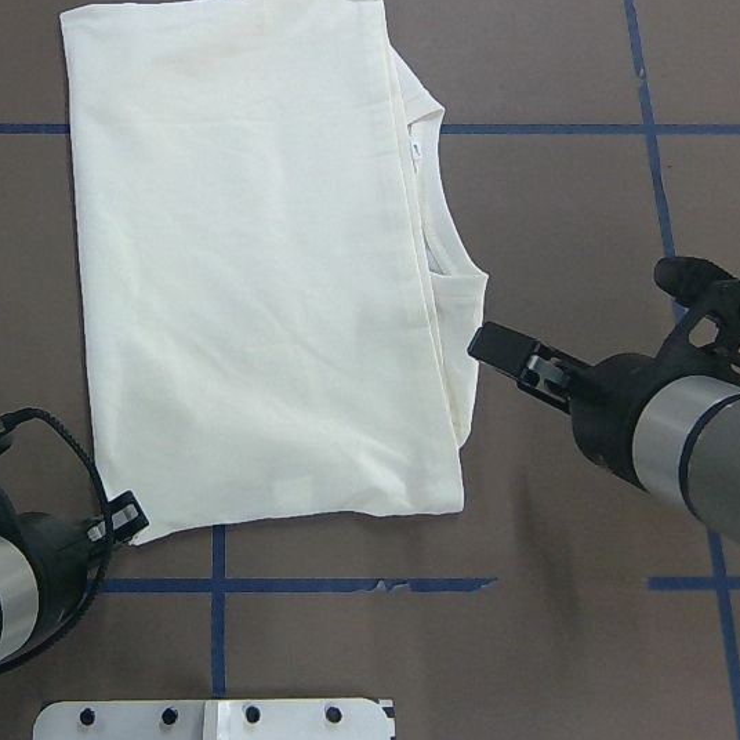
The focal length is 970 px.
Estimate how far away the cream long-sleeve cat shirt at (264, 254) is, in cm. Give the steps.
True size ≈ 32.3 cm
Opposite edges: (81, 271), (448, 237)
Size in the image = sqrt((448 - 81)^2 + (271 - 237)^2) = 369 px
Depth = focal length * true size / size in the image = 970 * 32.3 / 369 = 84.9 cm
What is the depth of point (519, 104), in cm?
90.8
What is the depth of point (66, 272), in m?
0.85
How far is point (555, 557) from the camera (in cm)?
76.6
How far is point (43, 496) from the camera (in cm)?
78.0
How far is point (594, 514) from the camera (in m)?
0.78
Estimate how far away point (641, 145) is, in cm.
89.7
